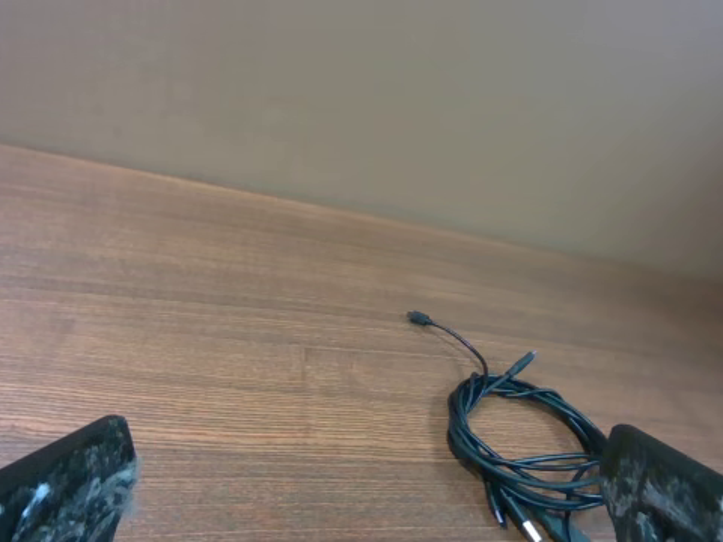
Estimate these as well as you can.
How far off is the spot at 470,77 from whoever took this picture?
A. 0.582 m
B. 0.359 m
A
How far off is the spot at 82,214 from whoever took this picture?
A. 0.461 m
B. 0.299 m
A
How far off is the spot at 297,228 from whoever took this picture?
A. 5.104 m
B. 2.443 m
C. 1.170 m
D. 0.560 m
D
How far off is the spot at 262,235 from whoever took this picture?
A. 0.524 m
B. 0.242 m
A
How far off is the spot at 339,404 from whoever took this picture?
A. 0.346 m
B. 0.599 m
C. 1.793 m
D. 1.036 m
A
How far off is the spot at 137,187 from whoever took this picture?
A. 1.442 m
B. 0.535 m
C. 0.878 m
B
